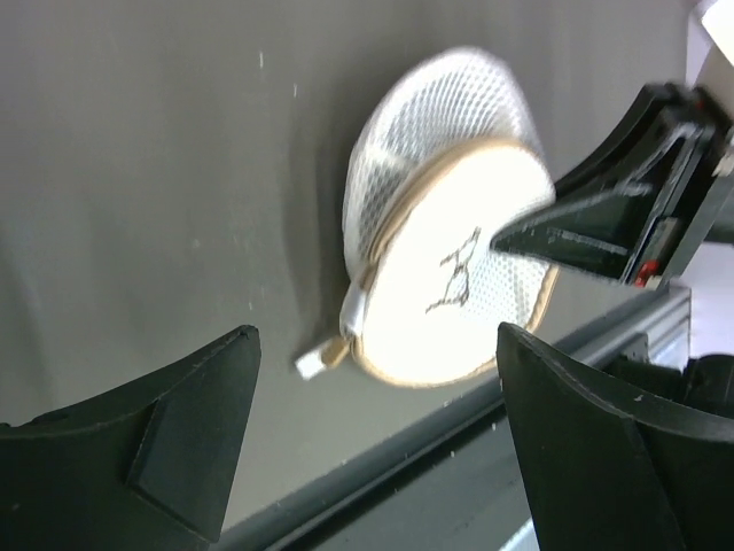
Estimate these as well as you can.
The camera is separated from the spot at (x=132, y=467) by 0.073 metres.
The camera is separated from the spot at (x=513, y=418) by 0.129 metres.
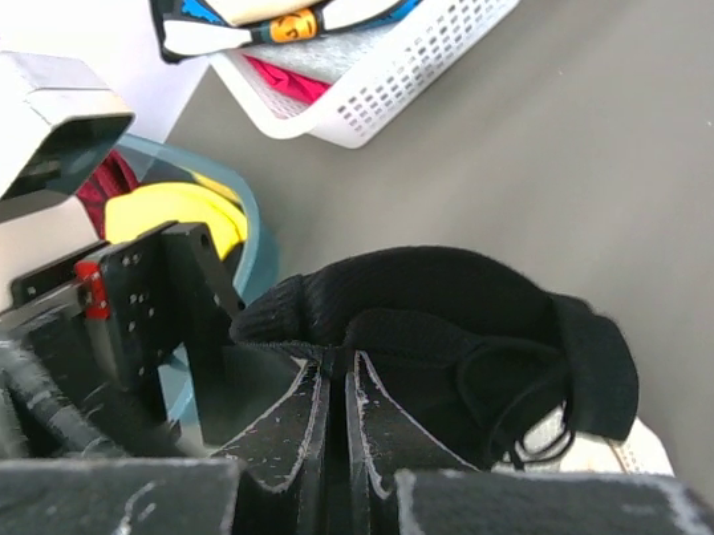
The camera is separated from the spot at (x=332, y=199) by 0.473 metres.
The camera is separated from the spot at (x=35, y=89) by 0.139 metres.
